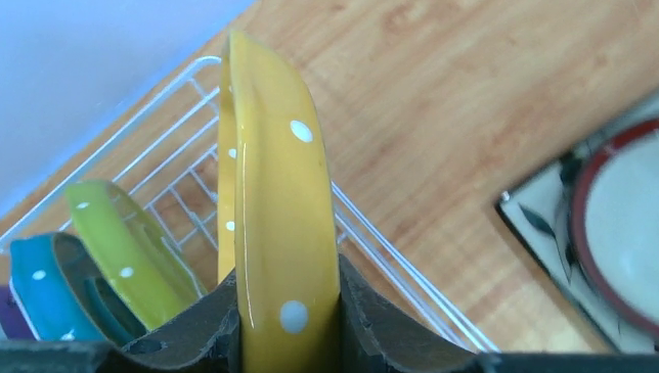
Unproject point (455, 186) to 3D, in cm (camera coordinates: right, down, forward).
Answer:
(12.2, 0.1, 43.9)

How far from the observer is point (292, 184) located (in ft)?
0.33

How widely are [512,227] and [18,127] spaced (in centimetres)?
51.9

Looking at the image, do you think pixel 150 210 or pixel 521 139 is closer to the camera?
pixel 521 139

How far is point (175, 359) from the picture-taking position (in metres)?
0.06

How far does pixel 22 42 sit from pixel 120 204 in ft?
0.77

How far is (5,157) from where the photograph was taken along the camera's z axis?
483mm

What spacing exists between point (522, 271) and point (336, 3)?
359 mm

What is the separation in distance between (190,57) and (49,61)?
0.16 metres

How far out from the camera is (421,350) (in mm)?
70

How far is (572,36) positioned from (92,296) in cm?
50.2

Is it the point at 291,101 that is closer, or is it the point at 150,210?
the point at 291,101

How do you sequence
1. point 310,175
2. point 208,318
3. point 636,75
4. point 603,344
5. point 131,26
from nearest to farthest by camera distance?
point 208,318, point 310,175, point 603,344, point 636,75, point 131,26

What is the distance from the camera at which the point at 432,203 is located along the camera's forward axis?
17.25 inches

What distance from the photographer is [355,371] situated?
8.1 cm

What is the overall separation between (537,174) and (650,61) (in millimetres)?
163

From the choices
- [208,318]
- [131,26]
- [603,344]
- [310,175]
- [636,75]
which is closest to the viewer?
[208,318]

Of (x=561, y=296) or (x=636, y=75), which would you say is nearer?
(x=561, y=296)

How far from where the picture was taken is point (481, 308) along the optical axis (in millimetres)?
402

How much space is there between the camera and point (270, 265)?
0.310 ft

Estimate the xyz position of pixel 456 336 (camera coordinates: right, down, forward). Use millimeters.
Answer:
(112, 134, 393)

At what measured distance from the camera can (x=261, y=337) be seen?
0.09 meters

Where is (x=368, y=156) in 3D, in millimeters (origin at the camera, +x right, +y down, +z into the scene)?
(40, -30, 465)
